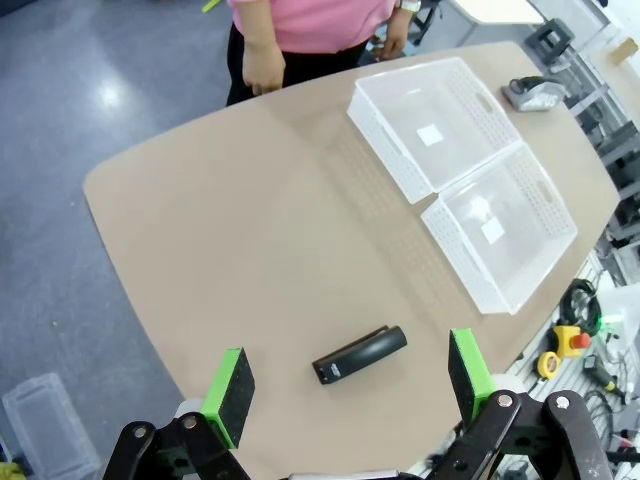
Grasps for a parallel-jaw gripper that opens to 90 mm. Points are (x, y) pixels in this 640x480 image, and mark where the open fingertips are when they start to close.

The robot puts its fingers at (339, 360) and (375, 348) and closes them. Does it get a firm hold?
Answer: No

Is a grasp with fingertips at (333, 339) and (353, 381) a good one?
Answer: Yes

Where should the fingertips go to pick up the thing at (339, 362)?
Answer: [[348, 337], [364, 372]]

